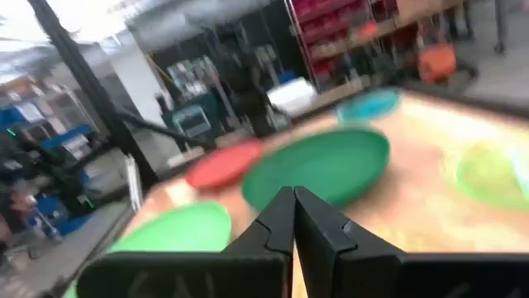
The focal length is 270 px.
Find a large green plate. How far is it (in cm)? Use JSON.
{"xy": [333, 162], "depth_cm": 47.1}
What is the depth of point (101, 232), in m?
0.631
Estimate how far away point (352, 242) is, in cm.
6.1
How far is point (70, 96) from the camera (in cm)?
356.9
